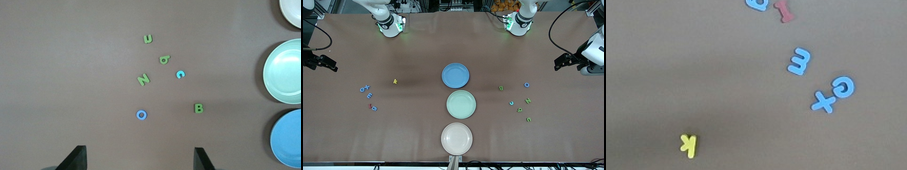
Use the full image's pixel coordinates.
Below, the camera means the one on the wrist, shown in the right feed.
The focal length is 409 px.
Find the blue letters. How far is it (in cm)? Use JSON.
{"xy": [797, 60], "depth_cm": 61.2}
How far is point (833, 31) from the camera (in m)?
0.615
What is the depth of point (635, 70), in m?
0.618
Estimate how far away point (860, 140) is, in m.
0.632
